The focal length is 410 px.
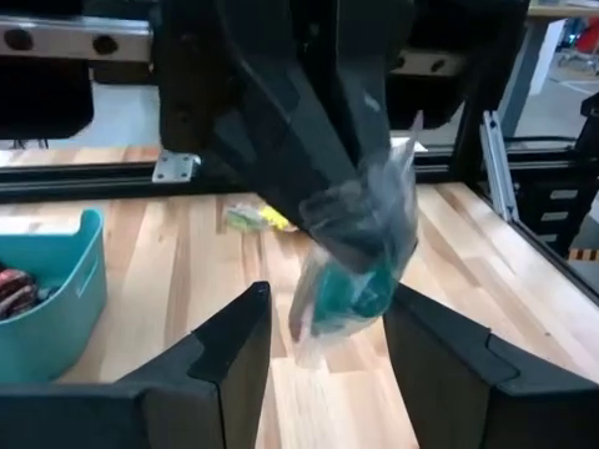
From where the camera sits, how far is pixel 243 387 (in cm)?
7.1

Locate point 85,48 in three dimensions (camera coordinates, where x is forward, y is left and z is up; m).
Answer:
(0.107, 0.057, 0.047)

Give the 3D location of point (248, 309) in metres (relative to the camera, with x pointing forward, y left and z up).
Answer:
(0.085, 0.011, -0.018)

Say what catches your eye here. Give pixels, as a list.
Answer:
- clear-wrapped teal candy (355, 281)

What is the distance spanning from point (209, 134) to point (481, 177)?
550 mm

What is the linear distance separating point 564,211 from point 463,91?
59.6 cm

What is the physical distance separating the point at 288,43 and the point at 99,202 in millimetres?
480

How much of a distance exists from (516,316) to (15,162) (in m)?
0.663

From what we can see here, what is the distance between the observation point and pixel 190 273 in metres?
0.404

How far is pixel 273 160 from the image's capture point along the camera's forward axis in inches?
4.03

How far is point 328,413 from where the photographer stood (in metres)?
0.284

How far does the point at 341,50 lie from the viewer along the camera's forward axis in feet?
0.356

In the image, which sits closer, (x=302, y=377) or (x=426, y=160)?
(x=302, y=377)

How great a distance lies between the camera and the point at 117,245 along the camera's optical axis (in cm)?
43.8

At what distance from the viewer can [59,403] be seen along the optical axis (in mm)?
34

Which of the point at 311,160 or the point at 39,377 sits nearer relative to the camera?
the point at 311,160

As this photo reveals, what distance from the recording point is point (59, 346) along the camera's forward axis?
28.1 centimetres

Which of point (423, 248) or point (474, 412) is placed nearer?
point (474, 412)
